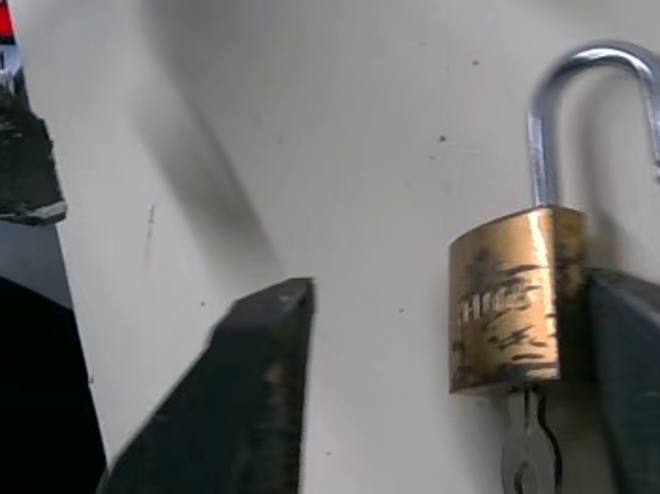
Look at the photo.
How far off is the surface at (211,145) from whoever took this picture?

Depth: 18.0 centimetres.

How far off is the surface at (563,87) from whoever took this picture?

Depth: 10.8 centimetres.

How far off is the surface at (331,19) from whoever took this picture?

Depth: 15.5 centimetres.

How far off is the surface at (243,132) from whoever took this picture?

Depth: 17.2 centimetres.

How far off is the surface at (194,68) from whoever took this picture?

Depth: 19.3 centimetres.

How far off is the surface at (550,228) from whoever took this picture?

Depth: 9.4 centimetres.

